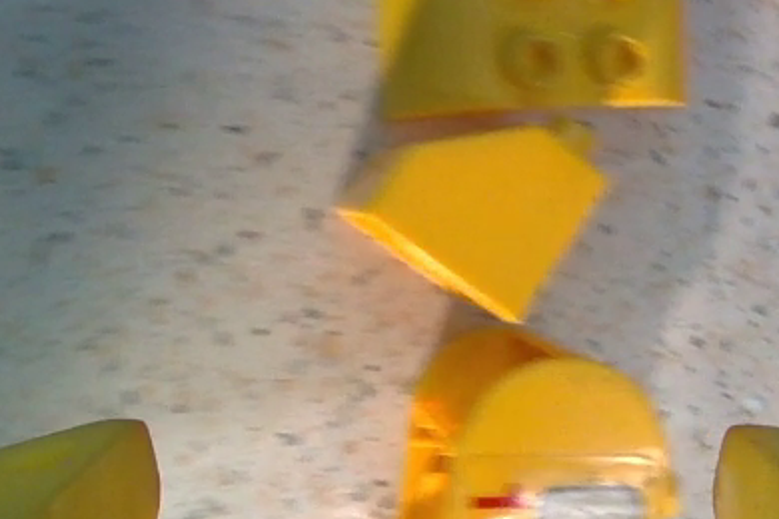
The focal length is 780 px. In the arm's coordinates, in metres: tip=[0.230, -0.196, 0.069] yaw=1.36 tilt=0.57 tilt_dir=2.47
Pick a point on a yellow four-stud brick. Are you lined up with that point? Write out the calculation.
Yellow four-stud brick: at (526, 22)
Going straight down, the gripper lands at: (353, 367)
Offset right in the picture ≈ 0.026 m
Offset up in the picture ≈ 0.064 m
Picture right, in the arm's axes = (cos(yaw), sin(yaw)) = (cos(1.36), sin(1.36)) = (0.209, 0.978)
Picture up, in the arm's axes = (-sin(yaw), cos(yaw)) = (-0.978, 0.209)
Move = offset right × picture right + offset up × picture up = 0.026 × (0.209, 0.978) + 0.064 × (-0.978, 0.209) = (-0.057, 0.039) m
Target = tip + move = (0.230, -0.196) + (-0.057, 0.039) = (0.173, -0.157) m
Length of the move = √((-0.057)² + 0.039²) = 0.069 m
Lined up (within 0.02 m)? 0.069 ≥ 0.02, so no
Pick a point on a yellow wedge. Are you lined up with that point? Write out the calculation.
Yellow wedge: at (474, 212)
Going straight down, the gripper lands at: (353, 367)
Offset right in the picture ≈ 0.014 m
Offset up in the picture ≈ 0.031 m
Picture right, in the arm's axes = (cos(yaw), sin(yaw)) = (cos(1.36), sin(1.36)) = (0.209, 0.978)
Picture up, in the arm's axes = (-sin(yaw), cos(yaw)) = (-0.978, 0.209)
Move = offset right × picture right + offset up × picture up = 0.014 × (0.209, 0.978) + 0.031 × (-0.978, 0.209) = (-0.027, 0.020) m
Target = tip + move = (0.230, -0.196) + (-0.027, 0.020) = (0.203, -0.176) m
Length of the move = √((-0.027)² + 0.020²) = 0.034 m
Lined up (within 0.02 m)? 0.034 ≥ 0.02, so no
